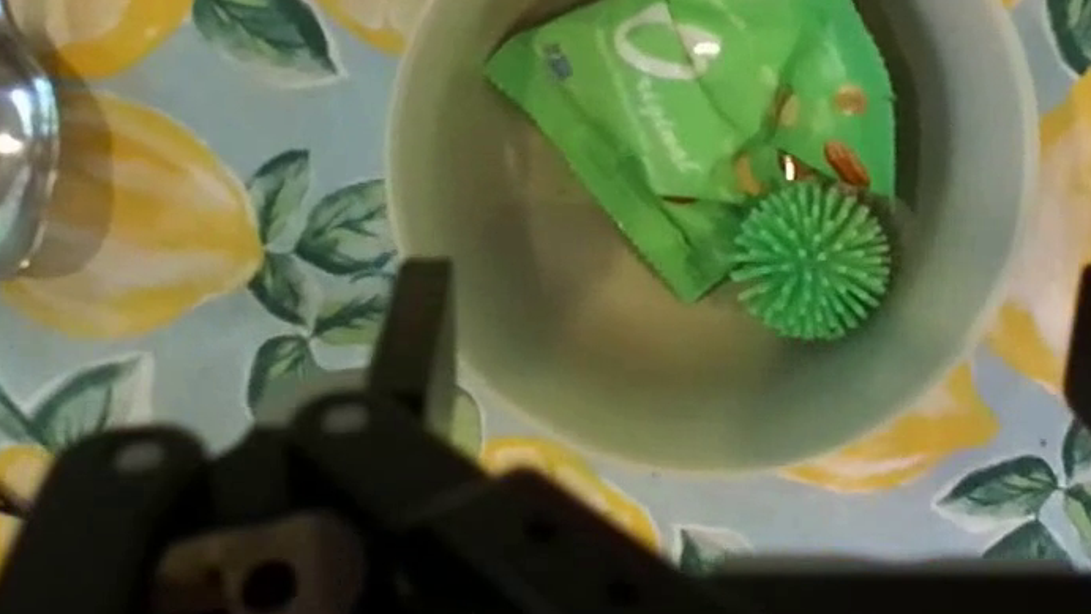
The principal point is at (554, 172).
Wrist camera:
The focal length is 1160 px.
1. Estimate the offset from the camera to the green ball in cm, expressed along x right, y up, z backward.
[6.2, -2.2, -28.0]
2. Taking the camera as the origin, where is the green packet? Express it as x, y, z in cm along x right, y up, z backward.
[3.7, 2.3, -28.0]
